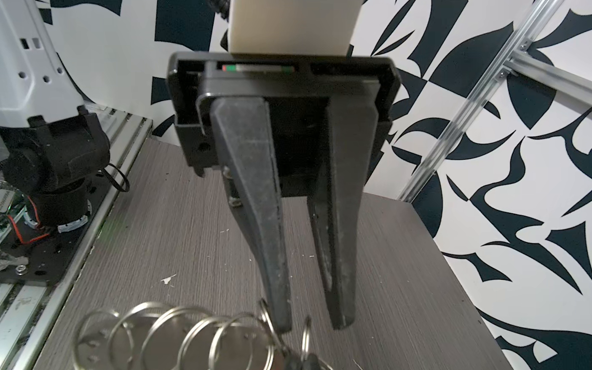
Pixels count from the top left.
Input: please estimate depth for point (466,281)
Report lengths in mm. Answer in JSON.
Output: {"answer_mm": 647}
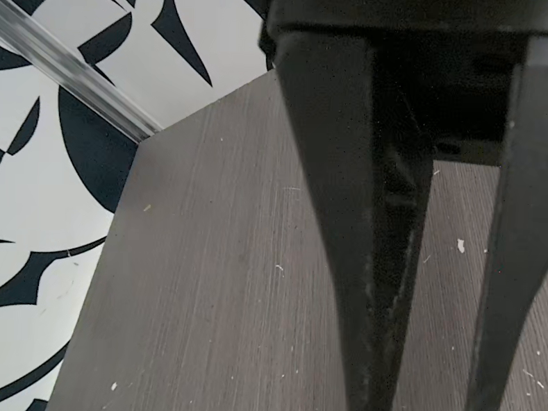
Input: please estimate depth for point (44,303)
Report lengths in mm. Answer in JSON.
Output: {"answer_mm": 692}
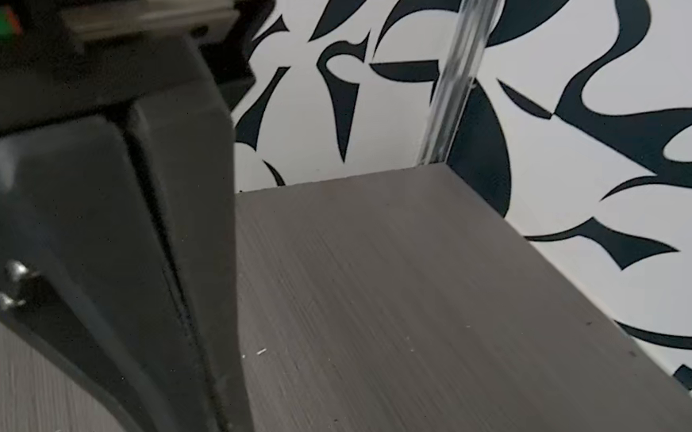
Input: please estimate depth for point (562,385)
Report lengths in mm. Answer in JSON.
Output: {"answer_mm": 519}
